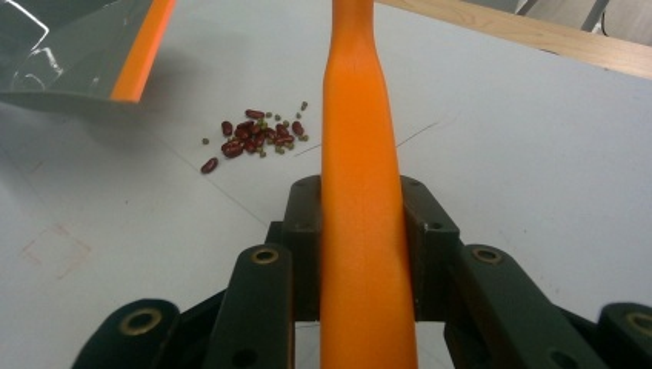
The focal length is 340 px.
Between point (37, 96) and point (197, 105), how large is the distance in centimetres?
17.2

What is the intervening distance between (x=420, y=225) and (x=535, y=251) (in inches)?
6.22

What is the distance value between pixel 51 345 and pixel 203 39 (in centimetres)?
31.6

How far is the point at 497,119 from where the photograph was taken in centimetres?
26.4

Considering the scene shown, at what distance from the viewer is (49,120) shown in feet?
0.994

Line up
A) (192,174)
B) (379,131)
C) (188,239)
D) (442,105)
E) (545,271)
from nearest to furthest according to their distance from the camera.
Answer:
(379,131) → (545,271) → (188,239) → (192,174) → (442,105)

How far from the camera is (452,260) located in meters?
0.074

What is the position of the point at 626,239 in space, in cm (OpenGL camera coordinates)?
(17.6, -3.2, -19.4)

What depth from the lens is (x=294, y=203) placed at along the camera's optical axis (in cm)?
9.0

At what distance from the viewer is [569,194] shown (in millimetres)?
216

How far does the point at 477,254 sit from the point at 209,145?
0.238 metres

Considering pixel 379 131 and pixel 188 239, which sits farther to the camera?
pixel 188 239

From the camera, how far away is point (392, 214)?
0.087 meters

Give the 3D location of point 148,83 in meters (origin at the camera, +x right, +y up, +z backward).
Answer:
(-0.174, 0.099, -0.327)

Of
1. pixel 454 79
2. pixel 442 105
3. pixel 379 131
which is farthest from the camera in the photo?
pixel 454 79

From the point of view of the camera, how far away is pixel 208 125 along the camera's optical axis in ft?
0.928

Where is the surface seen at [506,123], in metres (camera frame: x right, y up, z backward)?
(0.142, 0.047, -0.260)

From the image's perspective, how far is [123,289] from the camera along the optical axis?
19.7 cm

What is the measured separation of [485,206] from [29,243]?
301 mm

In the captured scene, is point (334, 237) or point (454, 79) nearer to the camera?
point (334, 237)

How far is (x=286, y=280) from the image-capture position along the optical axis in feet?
0.208
